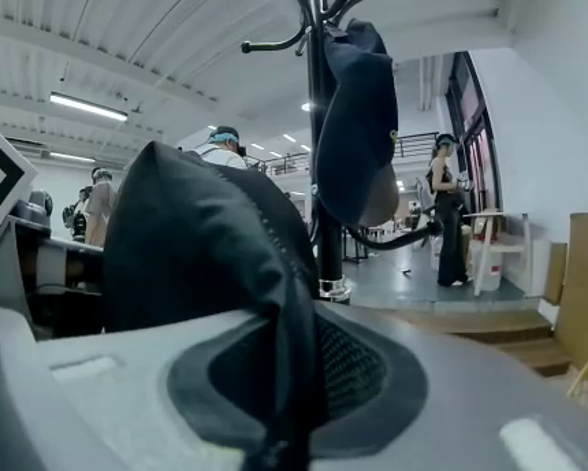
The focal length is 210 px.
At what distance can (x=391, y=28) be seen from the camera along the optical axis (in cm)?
127.1

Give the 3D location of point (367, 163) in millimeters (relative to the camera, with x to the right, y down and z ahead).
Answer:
(72, -69, 185)

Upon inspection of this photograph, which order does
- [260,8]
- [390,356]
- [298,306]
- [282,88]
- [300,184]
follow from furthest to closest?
[300,184], [282,88], [260,8], [298,306], [390,356]

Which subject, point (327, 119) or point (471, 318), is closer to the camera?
point (327, 119)

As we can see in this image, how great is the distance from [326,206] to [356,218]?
0.154ft

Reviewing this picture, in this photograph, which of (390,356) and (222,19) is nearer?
(390,356)

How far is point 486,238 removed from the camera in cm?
138.6

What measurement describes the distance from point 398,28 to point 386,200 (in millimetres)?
2348

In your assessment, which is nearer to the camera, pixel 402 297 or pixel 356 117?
pixel 356 117

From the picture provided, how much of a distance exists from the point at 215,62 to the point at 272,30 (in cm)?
81.9

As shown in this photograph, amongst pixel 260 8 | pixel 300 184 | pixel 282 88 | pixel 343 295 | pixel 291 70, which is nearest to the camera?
pixel 343 295

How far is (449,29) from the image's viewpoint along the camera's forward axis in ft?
3.48

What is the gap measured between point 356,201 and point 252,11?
215.7 cm

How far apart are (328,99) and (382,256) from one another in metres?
3.62

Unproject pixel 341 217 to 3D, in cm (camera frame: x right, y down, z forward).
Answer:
(4.7, -1.8, 20.1)

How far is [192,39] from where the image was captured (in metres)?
1.40

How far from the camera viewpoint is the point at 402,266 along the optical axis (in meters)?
2.79

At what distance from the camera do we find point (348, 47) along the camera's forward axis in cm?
15.5

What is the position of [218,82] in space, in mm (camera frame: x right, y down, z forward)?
(-1039, -1963, 2177)

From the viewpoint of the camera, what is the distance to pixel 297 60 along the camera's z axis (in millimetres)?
1831

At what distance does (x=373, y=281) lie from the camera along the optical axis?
2443mm

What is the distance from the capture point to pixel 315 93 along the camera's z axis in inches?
8.54

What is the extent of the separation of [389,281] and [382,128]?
252.6 cm
